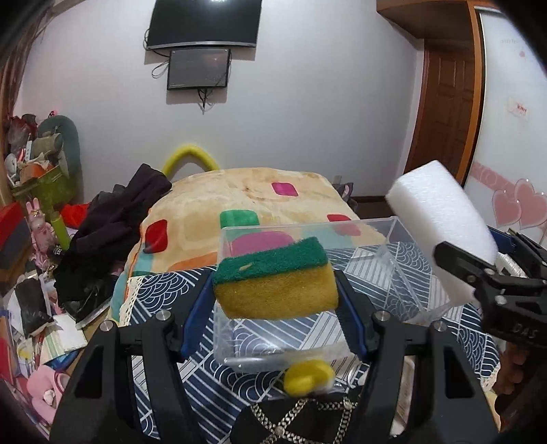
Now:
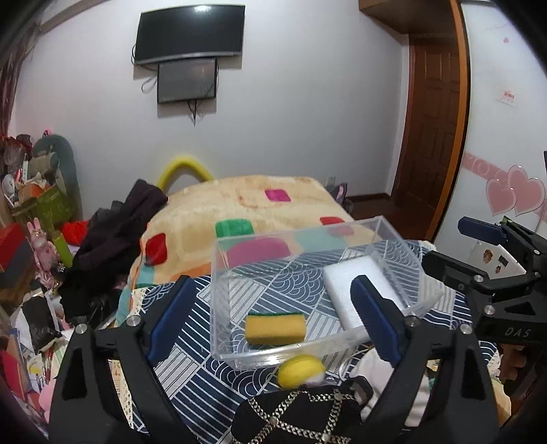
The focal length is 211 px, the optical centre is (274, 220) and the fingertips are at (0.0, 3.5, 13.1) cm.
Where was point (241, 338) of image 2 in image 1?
[244, 337]
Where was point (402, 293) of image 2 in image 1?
[414, 298]
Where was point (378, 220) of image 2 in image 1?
[394, 220]
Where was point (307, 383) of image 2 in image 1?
[315, 390]
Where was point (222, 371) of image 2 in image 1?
[222, 372]
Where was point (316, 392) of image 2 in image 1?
[324, 399]
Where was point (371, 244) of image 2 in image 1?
[383, 245]
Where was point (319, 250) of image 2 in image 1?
[328, 247]
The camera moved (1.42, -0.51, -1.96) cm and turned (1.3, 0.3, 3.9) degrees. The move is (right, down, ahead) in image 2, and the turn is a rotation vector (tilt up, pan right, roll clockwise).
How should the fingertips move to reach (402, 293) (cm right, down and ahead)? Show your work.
In image 1: (414, 298)
Lens distortion: too large to triangulate
Depth ≈ 24.6 cm
Right of the camera ≈ 18.2 cm
Down from the camera ≈ 10.4 cm
Offset = (right, down, depth) − fingertips = (18.2, 10.4, 24.6) − (0.0, 3.5, 13.1) = (18.2, 6.9, 11.5) cm
Would the fingertips close on that exact spot? no
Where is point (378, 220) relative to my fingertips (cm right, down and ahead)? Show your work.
In image 1: (394, 220)
Lens distortion: too large to triangulate
Depth ≈ 29.9 cm
Right of the camera ≈ 16.3 cm
Down from the camera ≈ -0.1 cm
Offset = (right, down, depth) − fingertips = (16.3, -0.1, 29.9) − (0.0, 3.5, 13.1) = (16.3, -3.6, 16.8) cm
Would the fingertips close on that exact spot? no
